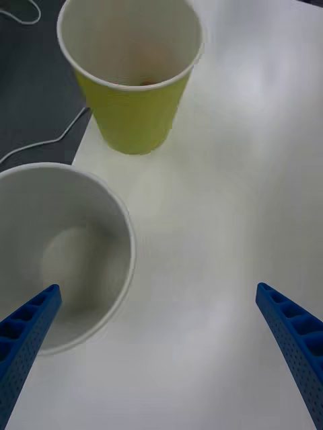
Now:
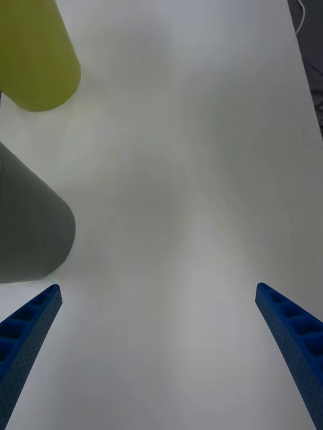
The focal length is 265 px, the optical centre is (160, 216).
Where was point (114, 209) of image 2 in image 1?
[162, 272]
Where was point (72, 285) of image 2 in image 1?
[105, 328]
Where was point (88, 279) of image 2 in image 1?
[121, 327]
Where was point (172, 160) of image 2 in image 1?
[222, 248]
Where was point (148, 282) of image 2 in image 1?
[171, 349]
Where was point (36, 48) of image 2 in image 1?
[157, 123]
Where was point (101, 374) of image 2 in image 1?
[108, 418]
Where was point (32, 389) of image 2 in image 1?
[42, 412]
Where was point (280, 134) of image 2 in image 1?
[312, 261]
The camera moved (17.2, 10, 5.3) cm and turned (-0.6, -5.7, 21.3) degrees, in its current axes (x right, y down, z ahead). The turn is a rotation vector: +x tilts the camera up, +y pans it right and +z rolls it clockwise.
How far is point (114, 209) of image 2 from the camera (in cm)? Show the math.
Same point in image 1: (162, 272)
Lens distortion: small
With the camera's turn undone = (162, 272) rotated by (0.6, 5.7, -21.3) degrees = (208, 260)
Shift in x = 208 − 114 = 94 px
Pixels from centre = 208 − 160 = 48 px
Depth = (focal length × move right − pixels from centre × move ahead) ÷ shift = (265 × 17.2 − 48 × 5.3) ÷ 94 = (4558 − 254.4) ÷ 94 = 4303.6 ÷ 94 = 45.8 cm
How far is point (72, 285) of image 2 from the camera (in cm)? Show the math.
Same point in image 1: (105, 328)
Lens distortion: small
With the camera's turn undone = (105, 328) rotated by (0.6, 5.7, -21.3) degrees = (175, 331)
Shift in x = 175 − 72 = 103 px
Pixels from centre = 175 − 160 = 15 px
Depth = (focal length × move right − pixels from centre × move ahead) ÷ shift = (265 × 17.2 − 15 × 5.3) ÷ 103 = (4558 − 79.5) ÷ 103 = 4478.5 ÷ 103 = 43.5 cm
